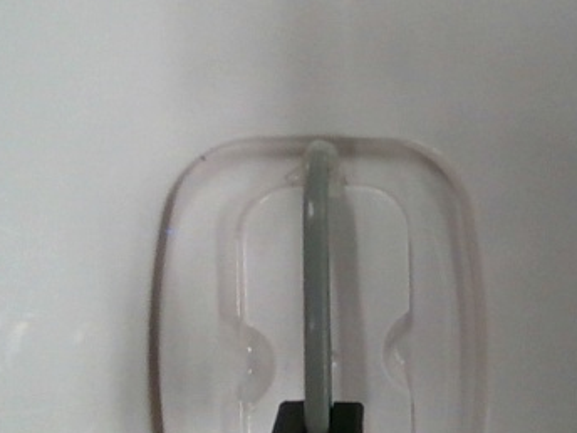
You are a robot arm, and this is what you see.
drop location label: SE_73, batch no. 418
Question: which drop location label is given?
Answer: The drop location label is SE_73.

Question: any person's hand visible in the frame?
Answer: No, none visible.

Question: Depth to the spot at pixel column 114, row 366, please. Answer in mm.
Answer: 194 millimetres

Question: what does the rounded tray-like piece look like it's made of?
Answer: It looks like clear plastic.

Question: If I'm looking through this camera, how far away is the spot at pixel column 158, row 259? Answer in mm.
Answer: 197 millimetres

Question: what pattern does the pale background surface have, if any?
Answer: Plain, no pattern.

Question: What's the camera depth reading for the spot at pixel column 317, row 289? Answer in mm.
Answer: 187 millimetres

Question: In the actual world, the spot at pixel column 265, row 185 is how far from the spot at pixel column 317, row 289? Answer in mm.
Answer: 36 millimetres

